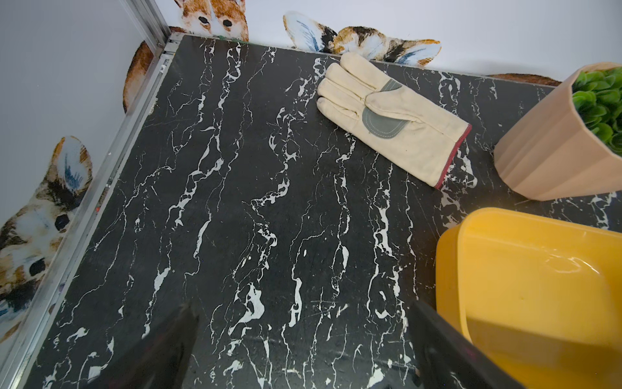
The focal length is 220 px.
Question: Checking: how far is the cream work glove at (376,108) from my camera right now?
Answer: approximately 34.9 centimeters

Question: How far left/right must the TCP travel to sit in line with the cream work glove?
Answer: right by 11.7 centimeters

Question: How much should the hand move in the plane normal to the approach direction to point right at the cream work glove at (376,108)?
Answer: right by 11.7 centimeters / up by 4.0 centimeters

